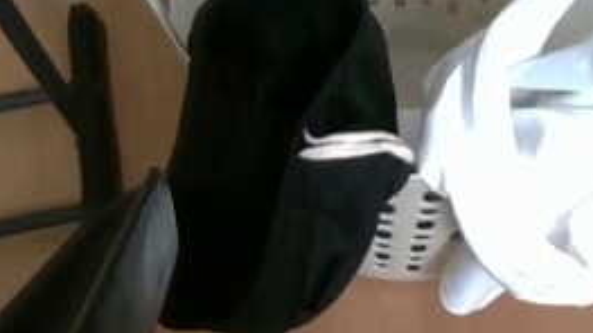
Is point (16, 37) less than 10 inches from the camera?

nope

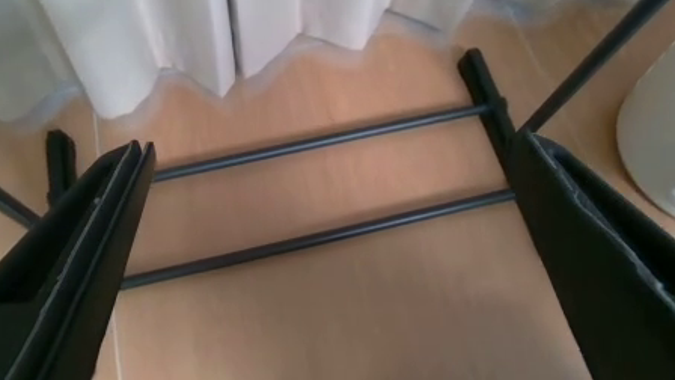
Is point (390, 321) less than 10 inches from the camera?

nope

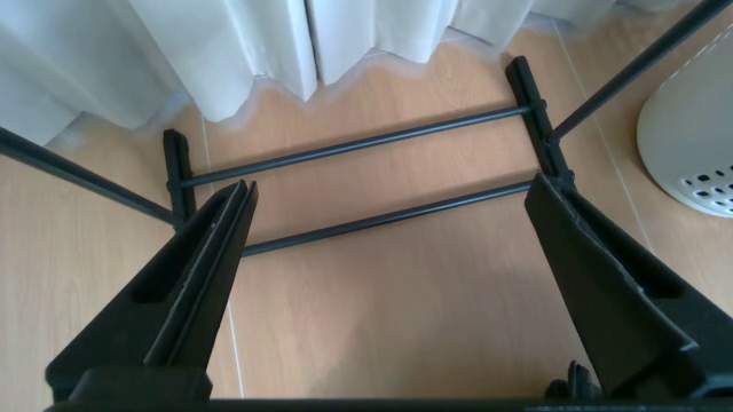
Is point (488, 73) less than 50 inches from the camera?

yep

